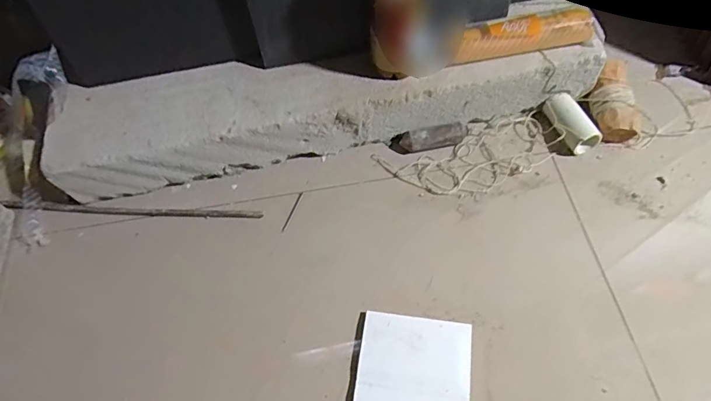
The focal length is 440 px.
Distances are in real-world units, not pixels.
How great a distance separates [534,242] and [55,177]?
0.483 metres

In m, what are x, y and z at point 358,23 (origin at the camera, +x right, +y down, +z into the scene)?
(0.003, -0.183, 0.457)

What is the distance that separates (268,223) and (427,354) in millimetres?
210

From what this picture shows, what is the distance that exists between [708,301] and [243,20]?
0.517m

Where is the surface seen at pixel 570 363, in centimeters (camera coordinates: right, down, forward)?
(19.0, 14.4, 38.9)

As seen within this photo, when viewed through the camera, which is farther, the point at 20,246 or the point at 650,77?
the point at 650,77

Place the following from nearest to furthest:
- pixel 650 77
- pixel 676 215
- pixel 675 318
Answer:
pixel 675 318 < pixel 676 215 < pixel 650 77

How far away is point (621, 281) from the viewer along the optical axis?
0.417 m

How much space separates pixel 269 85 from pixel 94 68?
0.593ft

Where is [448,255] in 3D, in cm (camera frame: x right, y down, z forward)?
(9.4, 5.5, 44.3)

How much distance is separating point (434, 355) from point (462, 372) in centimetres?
2.7

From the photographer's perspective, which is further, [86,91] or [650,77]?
[650,77]

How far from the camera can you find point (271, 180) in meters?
0.499

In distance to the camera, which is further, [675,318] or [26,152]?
[26,152]

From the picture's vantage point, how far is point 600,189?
466 millimetres

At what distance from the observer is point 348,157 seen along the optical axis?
509mm

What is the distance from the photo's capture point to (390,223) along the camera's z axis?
46.5 cm

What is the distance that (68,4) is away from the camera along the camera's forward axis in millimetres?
416

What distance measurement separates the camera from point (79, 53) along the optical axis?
447mm

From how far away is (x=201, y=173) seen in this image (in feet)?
1.582

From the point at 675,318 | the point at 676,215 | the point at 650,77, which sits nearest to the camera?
the point at 675,318

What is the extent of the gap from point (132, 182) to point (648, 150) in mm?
563

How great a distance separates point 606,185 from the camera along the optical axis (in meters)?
0.466
